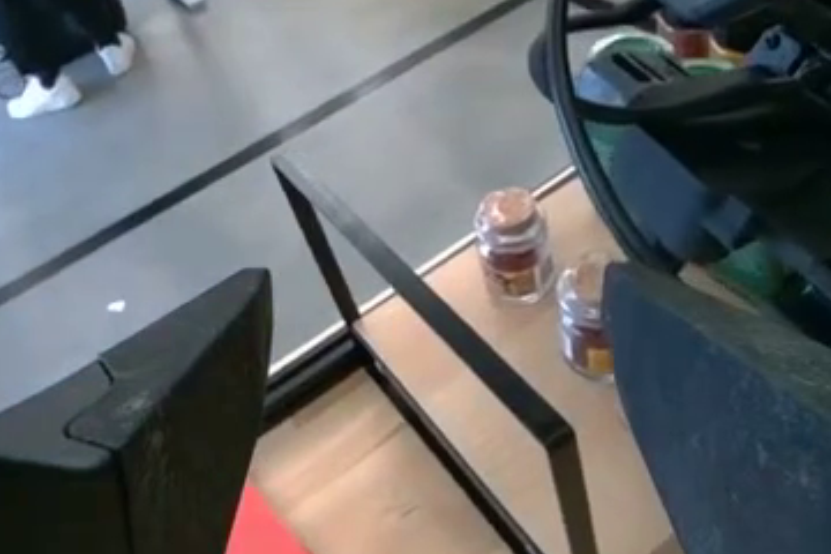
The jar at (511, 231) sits 39.9 centimeters from the camera.
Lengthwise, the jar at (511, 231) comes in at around 6.8 centimeters.
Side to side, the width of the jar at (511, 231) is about 3.7 centimeters.
